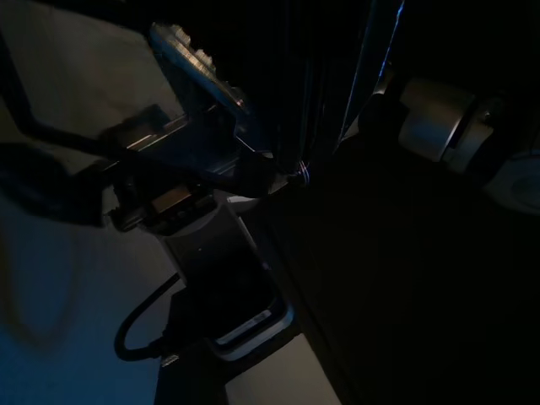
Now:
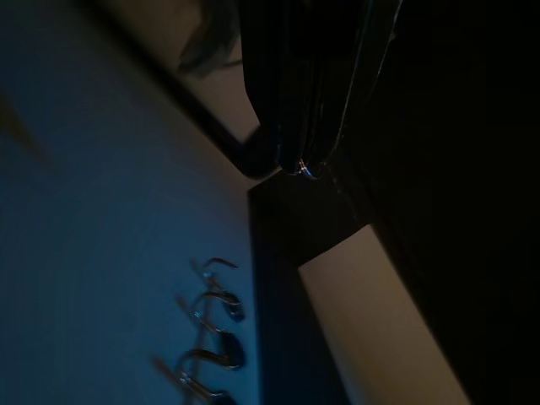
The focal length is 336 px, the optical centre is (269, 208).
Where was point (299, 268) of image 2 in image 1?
[228, 386]
